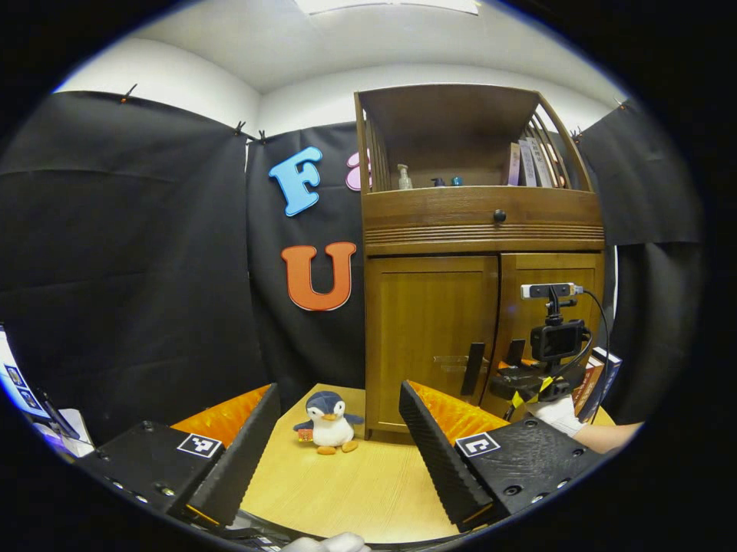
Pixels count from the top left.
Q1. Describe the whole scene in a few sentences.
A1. A two-jawed gripper with orange inner pads reaches over a light wood tabletop, where a penguin plush sits beside a brown wooden cabinet. Black cloth hangs around the area, with large colourful letters on it, and books and small items sit on the cabinet's upper shelf. On the right, a hand is near another device with a camera mounted on it.

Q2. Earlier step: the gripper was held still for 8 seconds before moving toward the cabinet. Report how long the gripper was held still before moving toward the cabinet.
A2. The gripper was held still for 8 seconds.

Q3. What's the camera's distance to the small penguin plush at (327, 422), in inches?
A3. 18.9 inches

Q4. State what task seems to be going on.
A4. Hand-held grippers seem to be in use around a wooden cabinet, perhaps to open its doors or handle the penguin plush.

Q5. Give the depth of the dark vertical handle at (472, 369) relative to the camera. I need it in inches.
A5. 16.2 inches

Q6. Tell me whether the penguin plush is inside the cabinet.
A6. No, the penguin plush is sitting on the tabletop outside the cabinet.

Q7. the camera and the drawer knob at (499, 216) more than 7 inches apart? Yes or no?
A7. Yes

